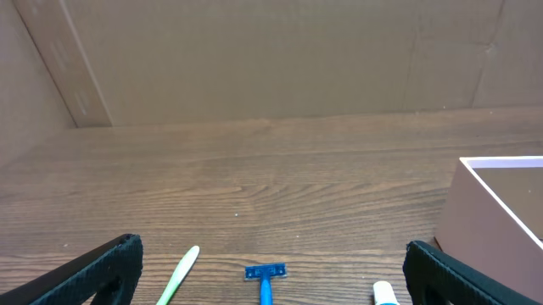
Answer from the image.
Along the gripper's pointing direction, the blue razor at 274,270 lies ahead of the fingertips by 12 centimeters.
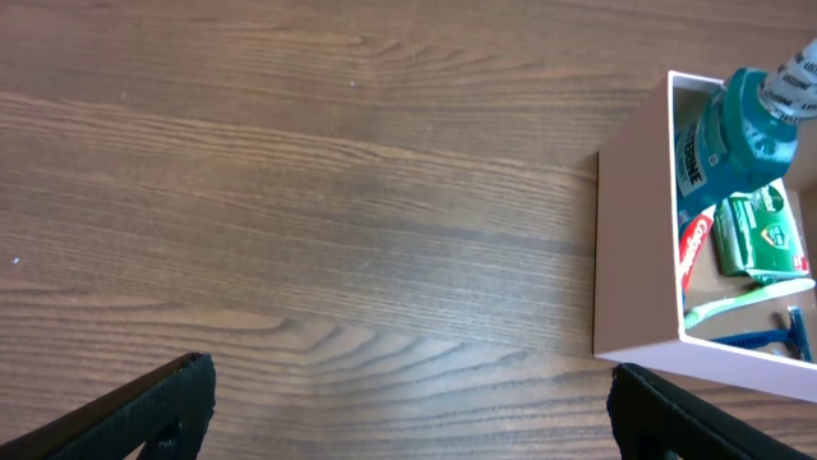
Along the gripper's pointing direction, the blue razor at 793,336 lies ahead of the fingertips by 18 centimeters.
